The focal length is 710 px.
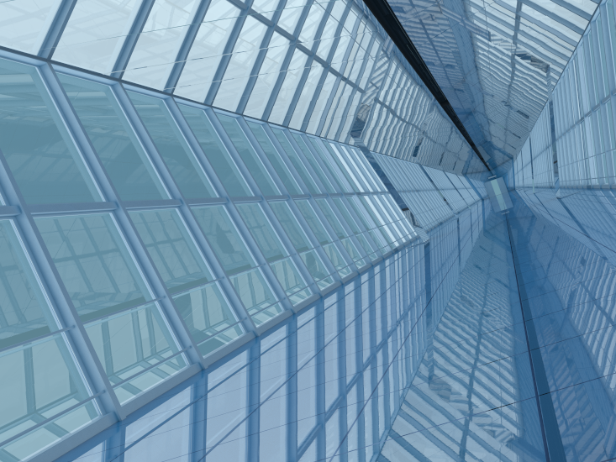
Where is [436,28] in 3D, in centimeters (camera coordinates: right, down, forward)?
(213, -323, 1140)

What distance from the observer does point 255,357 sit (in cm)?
904

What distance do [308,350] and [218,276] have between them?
399cm

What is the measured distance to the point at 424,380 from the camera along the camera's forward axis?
4777 millimetres

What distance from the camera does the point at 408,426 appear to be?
12.9 feet

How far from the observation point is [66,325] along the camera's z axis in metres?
7.86

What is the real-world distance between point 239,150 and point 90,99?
1148 cm

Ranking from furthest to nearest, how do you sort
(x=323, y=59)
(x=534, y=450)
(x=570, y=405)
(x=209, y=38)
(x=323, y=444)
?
1. (x=323, y=59)
2. (x=209, y=38)
3. (x=323, y=444)
4. (x=570, y=405)
5. (x=534, y=450)

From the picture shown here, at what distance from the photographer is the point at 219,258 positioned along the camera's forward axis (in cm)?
3159

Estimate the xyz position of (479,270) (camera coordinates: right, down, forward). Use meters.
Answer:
(2.28, 0.51, 10.00)

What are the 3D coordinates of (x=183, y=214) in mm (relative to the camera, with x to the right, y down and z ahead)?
(-1954, -280, 11828)

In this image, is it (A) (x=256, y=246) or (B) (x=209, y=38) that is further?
(A) (x=256, y=246)

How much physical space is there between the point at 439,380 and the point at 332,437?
0.77 m

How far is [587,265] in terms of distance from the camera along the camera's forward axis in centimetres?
709

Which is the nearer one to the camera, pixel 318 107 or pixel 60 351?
pixel 318 107

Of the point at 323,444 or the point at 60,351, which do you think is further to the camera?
the point at 60,351

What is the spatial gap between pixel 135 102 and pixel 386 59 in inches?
1100

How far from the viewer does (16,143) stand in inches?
1678

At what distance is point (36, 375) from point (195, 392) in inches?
1424

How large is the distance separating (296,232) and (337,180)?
8477mm

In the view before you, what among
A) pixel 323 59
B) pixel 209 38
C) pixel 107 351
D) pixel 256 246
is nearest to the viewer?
pixel 209 38

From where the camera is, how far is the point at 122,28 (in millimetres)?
8757

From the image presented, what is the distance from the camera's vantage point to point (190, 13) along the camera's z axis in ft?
27.4
